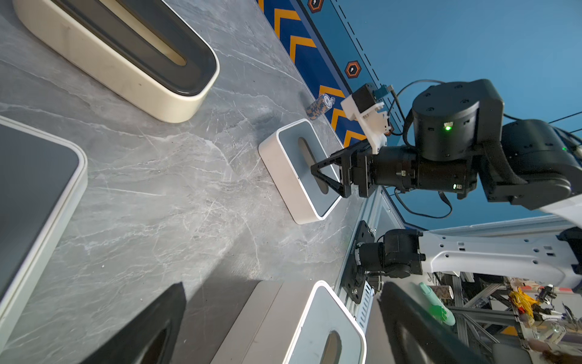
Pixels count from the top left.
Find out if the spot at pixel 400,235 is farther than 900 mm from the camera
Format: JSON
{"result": false}

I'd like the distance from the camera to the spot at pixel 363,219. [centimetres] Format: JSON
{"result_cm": 58.4}

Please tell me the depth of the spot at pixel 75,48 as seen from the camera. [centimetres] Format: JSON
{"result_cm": 22.0}

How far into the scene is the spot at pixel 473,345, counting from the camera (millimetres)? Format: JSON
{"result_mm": 2362}

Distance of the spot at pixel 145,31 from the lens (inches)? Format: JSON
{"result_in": 10.0}

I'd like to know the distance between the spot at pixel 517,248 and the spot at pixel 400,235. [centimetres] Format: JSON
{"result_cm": 17.3}

